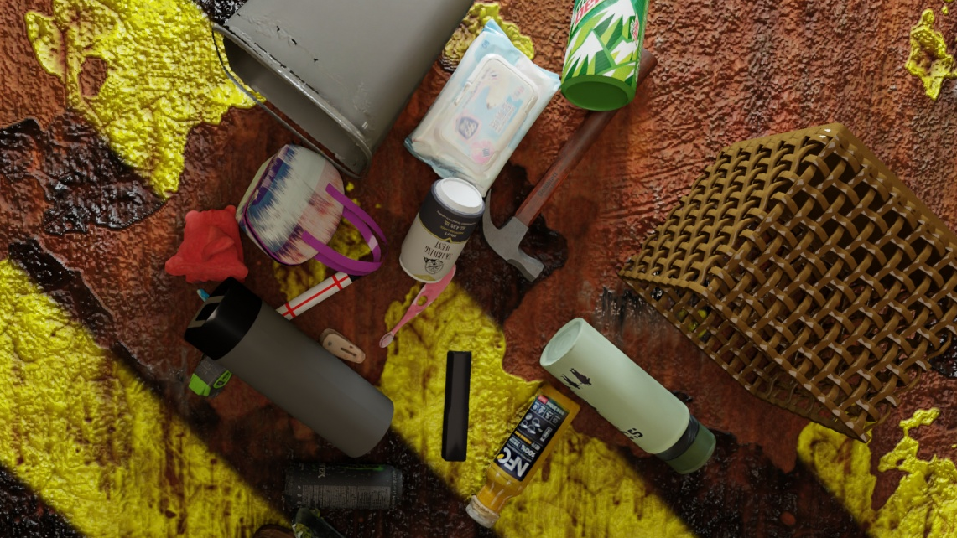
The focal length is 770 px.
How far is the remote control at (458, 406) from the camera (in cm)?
94.5
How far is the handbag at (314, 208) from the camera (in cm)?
86.9
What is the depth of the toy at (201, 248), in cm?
84.2
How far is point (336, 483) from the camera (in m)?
0.894
